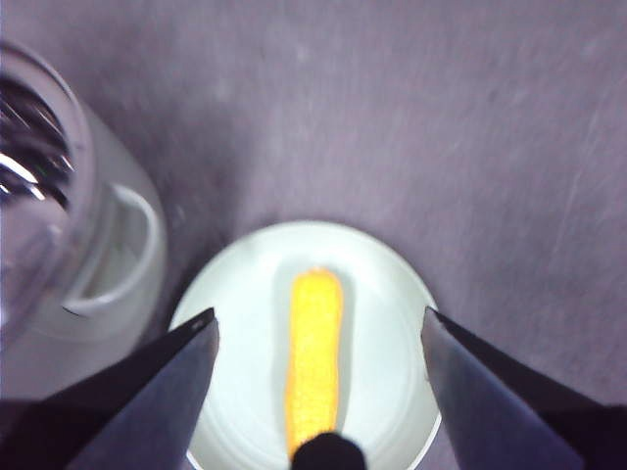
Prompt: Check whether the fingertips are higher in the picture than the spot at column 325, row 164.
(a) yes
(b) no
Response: b

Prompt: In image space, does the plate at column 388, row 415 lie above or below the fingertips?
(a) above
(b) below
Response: b

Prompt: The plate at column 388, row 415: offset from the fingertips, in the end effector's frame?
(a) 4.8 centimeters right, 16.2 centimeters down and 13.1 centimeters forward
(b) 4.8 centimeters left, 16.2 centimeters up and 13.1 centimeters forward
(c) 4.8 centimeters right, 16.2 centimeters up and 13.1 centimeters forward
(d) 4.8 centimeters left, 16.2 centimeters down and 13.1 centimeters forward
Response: a

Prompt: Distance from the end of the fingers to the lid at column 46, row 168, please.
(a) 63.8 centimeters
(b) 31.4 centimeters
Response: b

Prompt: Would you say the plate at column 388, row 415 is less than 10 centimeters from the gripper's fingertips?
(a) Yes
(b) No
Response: b

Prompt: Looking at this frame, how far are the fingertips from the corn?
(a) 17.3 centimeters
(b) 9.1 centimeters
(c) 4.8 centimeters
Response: a

